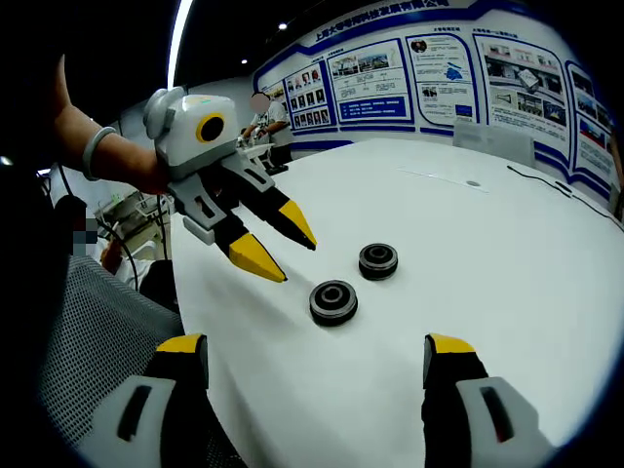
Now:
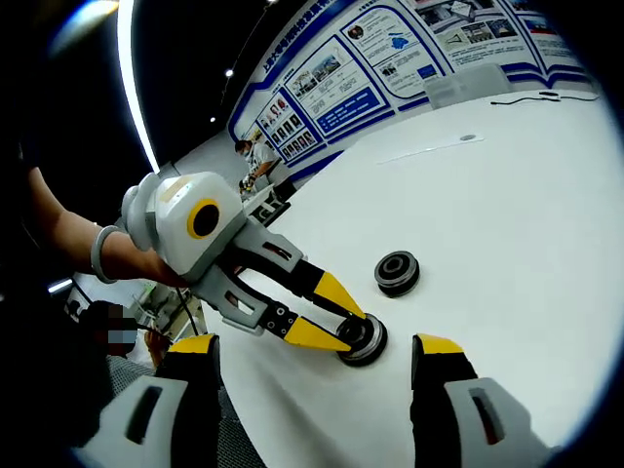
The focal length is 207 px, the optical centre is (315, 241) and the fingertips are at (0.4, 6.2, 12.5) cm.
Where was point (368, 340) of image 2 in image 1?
[341, 305]
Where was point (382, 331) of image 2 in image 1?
[355, 302]
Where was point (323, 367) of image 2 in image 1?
[286, 313]
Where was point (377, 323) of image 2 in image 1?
[353, 294]
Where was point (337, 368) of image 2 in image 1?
[302, 319]
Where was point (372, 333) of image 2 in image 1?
[347, 301]
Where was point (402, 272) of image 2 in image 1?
[384, 261]
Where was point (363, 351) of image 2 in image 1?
[332, 312]
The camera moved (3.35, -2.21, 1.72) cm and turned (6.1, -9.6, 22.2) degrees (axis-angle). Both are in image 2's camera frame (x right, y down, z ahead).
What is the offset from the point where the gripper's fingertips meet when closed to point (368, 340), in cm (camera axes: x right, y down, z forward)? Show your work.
Match in image 1: (341, 305)
Lens distortion: too large to triangulate
Depth ≈ 13.5 cm
Right of the camera ≈ 3.9 cm
Down from the camera ≈ 7.2 cm
From the fingertips = (right, down, depth) - fingertips = (3.9, 7.2, 13.5) - (0.4, 6.2, 12.5) = (3.5, 1.0, 1.0) cm
Would the fingertips close on that exact spot? maybe
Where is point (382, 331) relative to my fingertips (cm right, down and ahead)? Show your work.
Match in image 1: (355, 302)
Lens distortion: too large to triangulate
Depth ≈ 13.9 cm
Right of the camera ≈ 5.0 cm
Down from the camera ≈ 6.8 cm
From the fingertips = (right, down, depth) - fingertips = (5.0, 6.8, 13.9) - (0.4, 6.2, 12.5) = (4.6, 0.6, 1.4) cm
Would the fingertips close on that exact spot? maybe
